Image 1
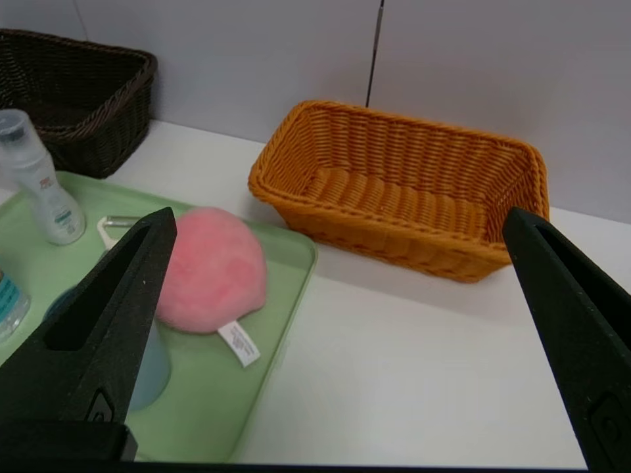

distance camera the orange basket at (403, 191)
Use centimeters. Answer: Roughly 54.1 cm.
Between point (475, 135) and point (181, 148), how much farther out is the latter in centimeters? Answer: Looks like 10.3 cm.
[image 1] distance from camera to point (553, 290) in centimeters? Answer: Its depth is about 9.3 cm.
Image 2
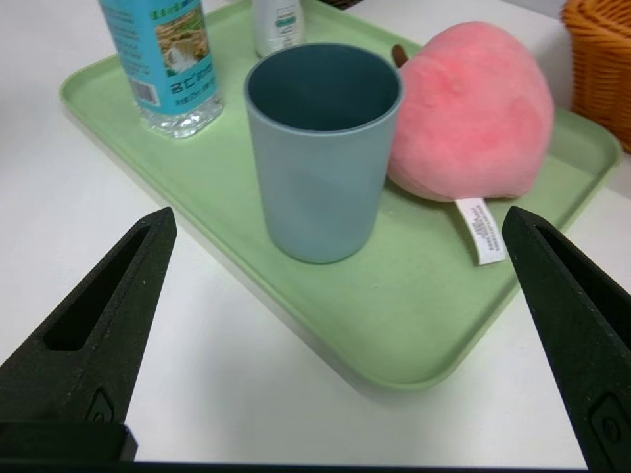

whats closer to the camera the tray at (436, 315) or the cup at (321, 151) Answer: Closer: the cup
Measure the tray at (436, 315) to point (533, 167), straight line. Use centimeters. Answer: My estimate is 10.9 cm.
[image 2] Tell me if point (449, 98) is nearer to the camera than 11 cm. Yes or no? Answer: no
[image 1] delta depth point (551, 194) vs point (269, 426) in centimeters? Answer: That's about 18.7 cm.
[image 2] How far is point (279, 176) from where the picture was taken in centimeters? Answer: Point (279, 176) sits about 19.8 cm away.
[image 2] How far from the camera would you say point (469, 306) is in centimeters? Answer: I'd estimate 24.3 cm.
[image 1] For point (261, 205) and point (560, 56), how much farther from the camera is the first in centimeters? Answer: Around 10.1 cm deeper.
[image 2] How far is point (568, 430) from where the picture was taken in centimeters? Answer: 20.4 cm, roughly.
